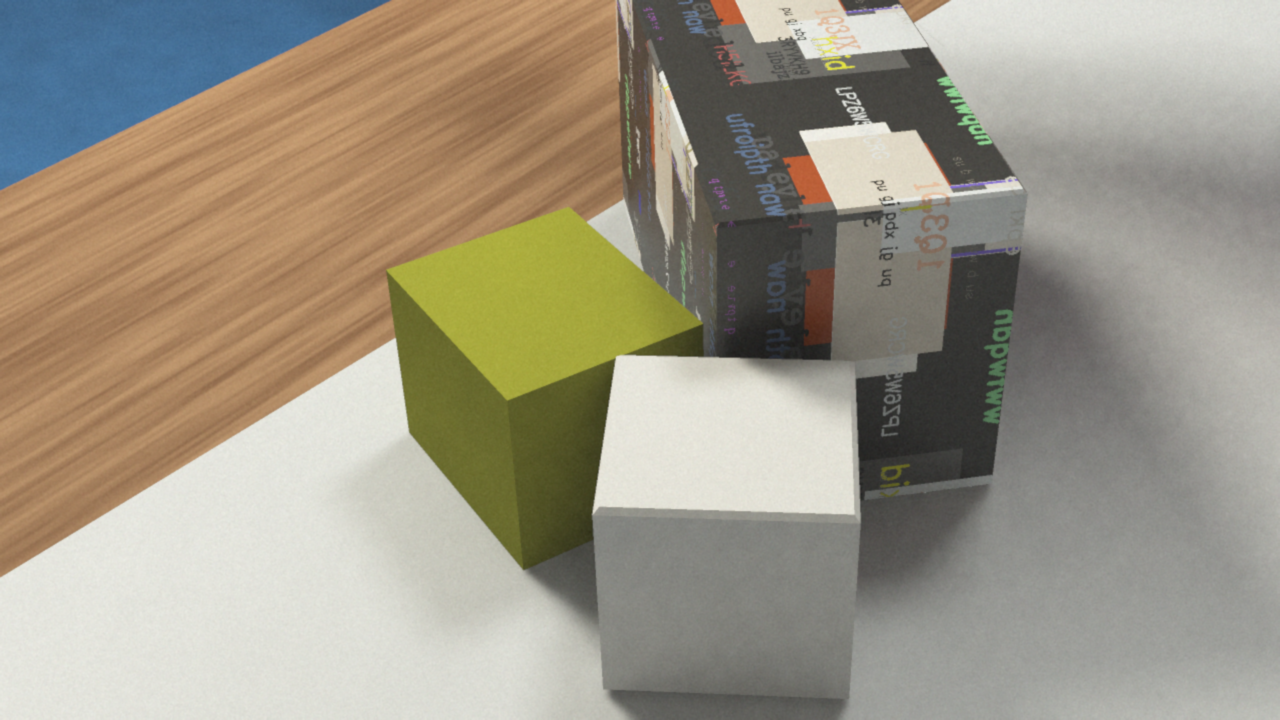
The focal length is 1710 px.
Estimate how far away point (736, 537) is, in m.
0.309
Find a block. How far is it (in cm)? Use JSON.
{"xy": [526, 369], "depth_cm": 34.5}
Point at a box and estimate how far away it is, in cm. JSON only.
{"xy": [829, 213], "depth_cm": 33.2}
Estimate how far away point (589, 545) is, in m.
0.371
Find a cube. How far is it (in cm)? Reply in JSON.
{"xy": [728, 526], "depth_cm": 30.7}
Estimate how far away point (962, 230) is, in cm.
34.0
